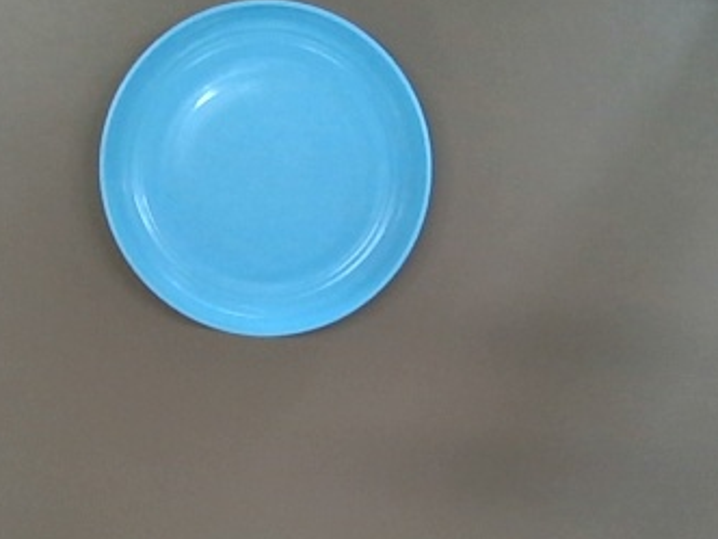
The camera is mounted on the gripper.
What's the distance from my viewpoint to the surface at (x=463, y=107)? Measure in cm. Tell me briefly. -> 53.4 centimetres or so.
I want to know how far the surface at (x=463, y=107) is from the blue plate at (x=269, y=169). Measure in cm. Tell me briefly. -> It's about 12.6 centimetres.
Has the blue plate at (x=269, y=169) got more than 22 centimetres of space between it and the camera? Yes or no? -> Yes
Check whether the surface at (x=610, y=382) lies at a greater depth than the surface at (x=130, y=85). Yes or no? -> Yes
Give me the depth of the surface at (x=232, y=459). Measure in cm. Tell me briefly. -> Close to 55.9 centimetres.
